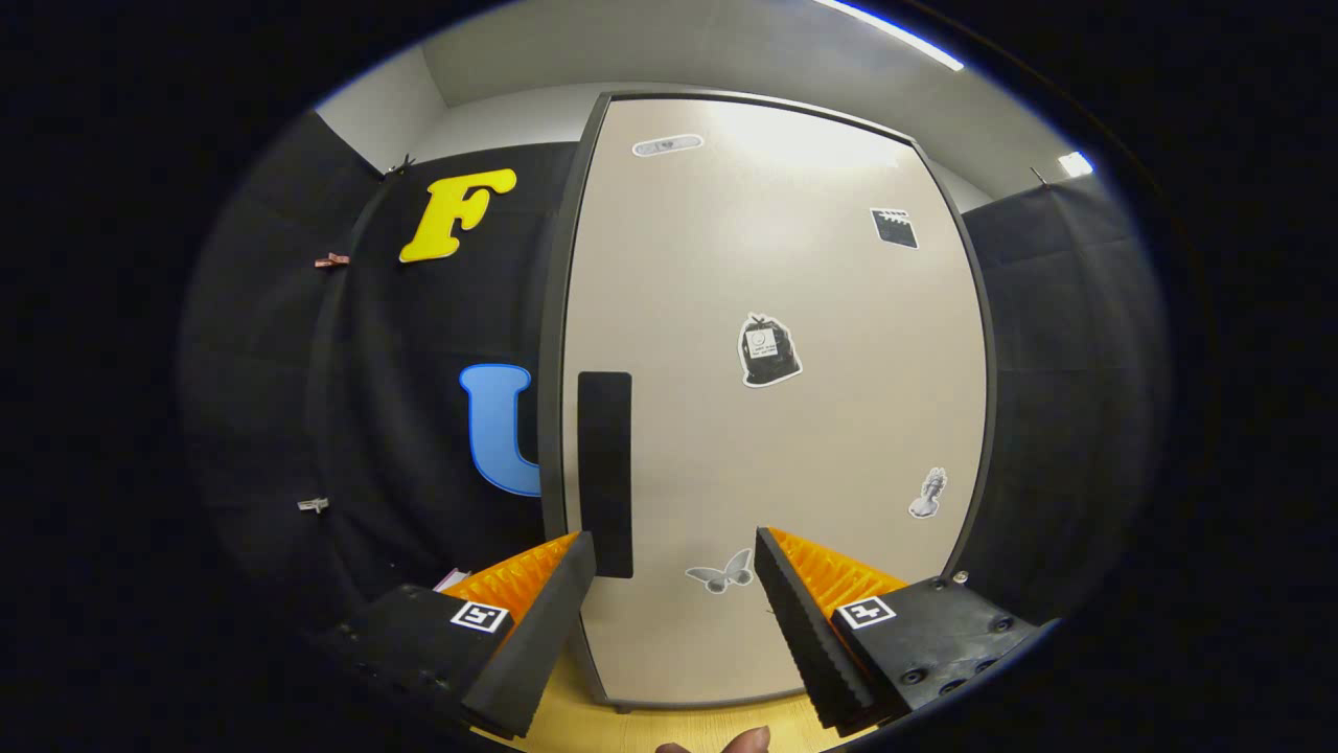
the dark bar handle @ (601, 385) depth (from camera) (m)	0.196
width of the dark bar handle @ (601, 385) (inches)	1.2
